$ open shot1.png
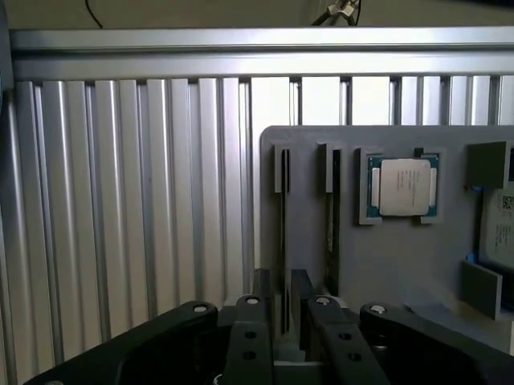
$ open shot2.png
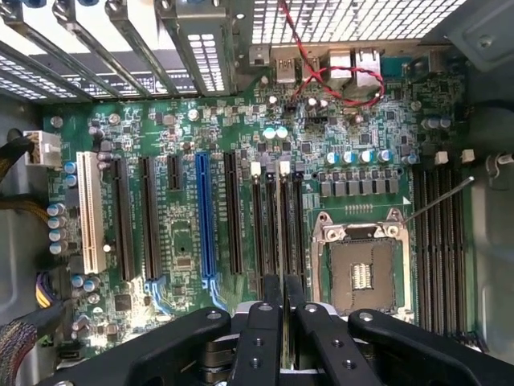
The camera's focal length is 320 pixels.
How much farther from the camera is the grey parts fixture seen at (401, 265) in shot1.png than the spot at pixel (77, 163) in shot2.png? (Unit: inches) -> 1.3 inches
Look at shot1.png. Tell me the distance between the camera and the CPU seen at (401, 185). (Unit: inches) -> Approx. 9.2 inches
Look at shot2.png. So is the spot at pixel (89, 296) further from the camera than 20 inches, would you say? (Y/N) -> N
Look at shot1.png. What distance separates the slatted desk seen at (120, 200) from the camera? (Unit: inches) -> Approx. 10.0 inches
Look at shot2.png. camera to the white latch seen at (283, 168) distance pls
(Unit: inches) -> Approx. 8.8 inches
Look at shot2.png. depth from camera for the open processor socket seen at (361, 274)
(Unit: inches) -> Approx. 9.6 inches
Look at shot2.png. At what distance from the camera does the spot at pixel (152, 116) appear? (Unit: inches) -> Approx. 9.3 inches
